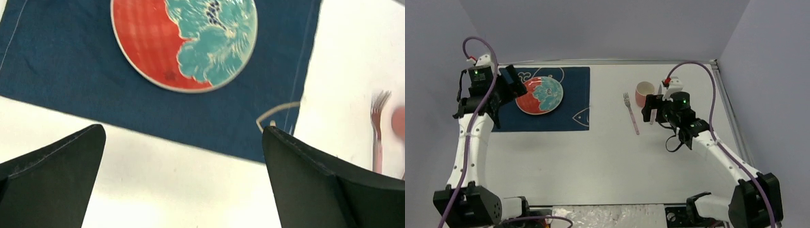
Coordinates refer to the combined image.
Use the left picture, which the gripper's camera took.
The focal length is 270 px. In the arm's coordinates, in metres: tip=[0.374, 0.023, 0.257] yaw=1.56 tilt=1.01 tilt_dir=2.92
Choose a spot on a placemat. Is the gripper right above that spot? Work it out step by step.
Placemat: pixel (46, 47)
Going straight down, the gripper lands at: (136, 126)
Error right in the picture ≈ -0.119 m
Error up in the picture ≈ 0.103 m
Picture right, in the arm's axes = (cos(yaw), sin(yaw)) = (cos(1.56), sin(1.56)) = (0.011, 1.000)
Picture up, in the arm's axes = (-sin(yaw), cos(yaw)) = (-1.000, 0.011)
Move = error right × picture right + error up × picture up = -0.119 × (0.011, 1.000) + 0.103 × (-1.000, 0.011) = (-0.104, -0.118) m
Goal = tip + move = (0.374, 0.023) + (-0.104, -0.118) = (0.270, -0.095) m
Distance to move = √((-0.104)² + (-0.118)²) = 0.157 m
Lined up (within 0.02 m)? 0.157 ≥ 0.02, so no
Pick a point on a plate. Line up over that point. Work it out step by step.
Plate: pixel (184, 16)
Going straight down, the gripper lands at: (136, 126)
Error right in the picture ≈ 0.064 m
Error up in the picture ≈ 0.163 m
Picture right, in the arm's axes = (cos(yaw), sin(yaw)) = (cos(1.56), sin(1.56)) = (0.011, 1.000)
Picture up, in the arm's axes = (-sin(yaw), cos(yaw)) = (-1.000, 0.011)
Move = error right × picture right + error up × picture up = 0.064 × (0.011, 1.000) + 0.163 × (-1.000, 0.011) = (-0.162, 0.066) m
Goal = tip + move = (0.374, 0.023) + (-0.162, 0.066) = (0.212, 0.089) m
Distance to move = √((-0.162)² + 0.066²) = 0.175 m
Already lined up (within 0.02 m)? 0.175 ≥ 0.02, so no
